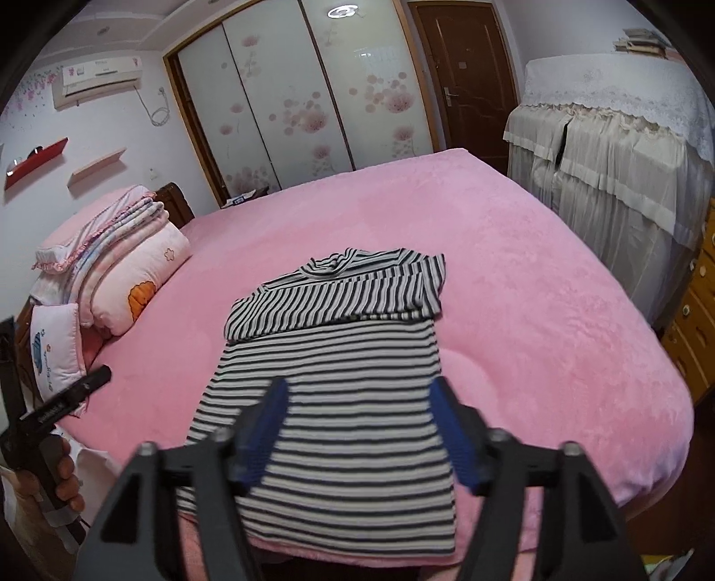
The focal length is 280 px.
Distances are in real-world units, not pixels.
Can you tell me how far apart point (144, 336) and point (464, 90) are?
10.576ft

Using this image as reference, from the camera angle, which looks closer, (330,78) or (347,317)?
(347,317)

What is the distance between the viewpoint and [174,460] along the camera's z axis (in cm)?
6.1

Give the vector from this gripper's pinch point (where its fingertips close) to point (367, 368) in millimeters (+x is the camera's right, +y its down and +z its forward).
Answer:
(10, 56, 289)

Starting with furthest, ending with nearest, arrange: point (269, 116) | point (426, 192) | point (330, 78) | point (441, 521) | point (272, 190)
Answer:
point (272, 190), point (269, 116), point (330, 78), point (426, 192), point (441, 521)

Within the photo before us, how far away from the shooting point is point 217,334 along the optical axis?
60.7 cm

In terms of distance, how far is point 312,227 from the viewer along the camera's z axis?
95.4cm

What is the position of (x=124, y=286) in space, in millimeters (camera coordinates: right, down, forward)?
(-928, -89, 780)

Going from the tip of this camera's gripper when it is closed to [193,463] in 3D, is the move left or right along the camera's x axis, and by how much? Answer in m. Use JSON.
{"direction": "left", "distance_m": 0.051}

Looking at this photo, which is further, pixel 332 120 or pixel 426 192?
pixel 332 120

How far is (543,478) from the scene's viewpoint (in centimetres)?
5.7

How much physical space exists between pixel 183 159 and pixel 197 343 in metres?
2.270

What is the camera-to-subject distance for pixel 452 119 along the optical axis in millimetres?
2231

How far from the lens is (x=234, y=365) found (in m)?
0.499

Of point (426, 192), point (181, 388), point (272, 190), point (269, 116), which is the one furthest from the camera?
point (272, 190)

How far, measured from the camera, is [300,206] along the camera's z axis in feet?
4.105

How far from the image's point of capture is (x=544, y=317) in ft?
1.260

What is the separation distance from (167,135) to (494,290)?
271.3 centimetres

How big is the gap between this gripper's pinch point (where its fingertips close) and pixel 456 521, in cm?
25.2

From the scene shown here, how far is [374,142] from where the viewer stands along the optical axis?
1997 mm

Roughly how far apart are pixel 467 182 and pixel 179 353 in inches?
43.82

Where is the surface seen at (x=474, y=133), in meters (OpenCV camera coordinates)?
(1.233, -1.884, 2.298)

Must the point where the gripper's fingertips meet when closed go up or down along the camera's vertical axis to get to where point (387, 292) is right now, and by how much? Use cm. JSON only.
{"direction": "up", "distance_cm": 6.8}

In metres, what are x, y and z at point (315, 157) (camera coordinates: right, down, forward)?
(-0.392, -1.337, 2.118)

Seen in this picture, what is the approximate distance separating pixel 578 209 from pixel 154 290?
78.22 inches

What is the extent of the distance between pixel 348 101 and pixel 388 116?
351 millimetres

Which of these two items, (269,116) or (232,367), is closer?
(232,367)
